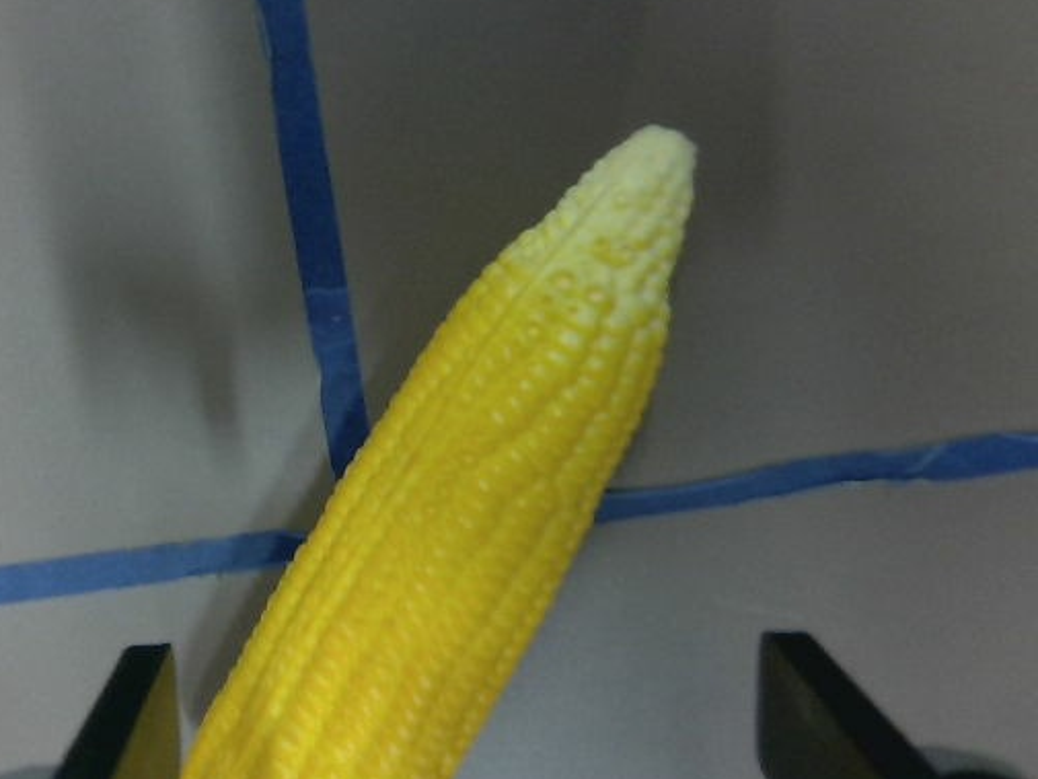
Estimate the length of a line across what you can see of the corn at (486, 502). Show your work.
True span ≈ 4.6 cm
Opposite edges: (370, 438), (575, 552)
Span in the image = √((575 - 370)² + (552 - 438)²) = 235 px
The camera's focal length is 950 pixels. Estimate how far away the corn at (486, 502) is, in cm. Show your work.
Depth = focal length · true span / span in the image = 950 · 4.6 / 235 = 18.6 cm
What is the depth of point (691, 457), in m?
0.226
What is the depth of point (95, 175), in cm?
20.7
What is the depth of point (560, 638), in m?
0.236
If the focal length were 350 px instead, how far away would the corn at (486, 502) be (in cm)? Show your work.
Depth = focal length · true span / span in the image = 350 · 4.6 / 235 = 6.9 cm
